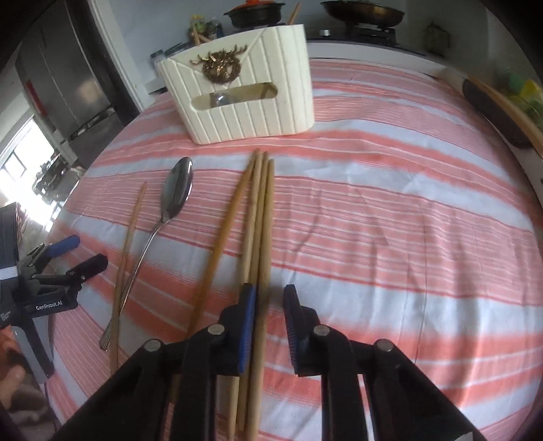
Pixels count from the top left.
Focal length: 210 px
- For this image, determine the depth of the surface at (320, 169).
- 17.4 cm
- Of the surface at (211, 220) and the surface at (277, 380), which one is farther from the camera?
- The surface at (211, 220)
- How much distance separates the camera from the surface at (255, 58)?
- 13.7 cm
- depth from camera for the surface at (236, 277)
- 13.8 cm
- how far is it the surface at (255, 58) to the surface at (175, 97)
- 10.0 cm
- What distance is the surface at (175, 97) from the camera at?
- 17.8 cm
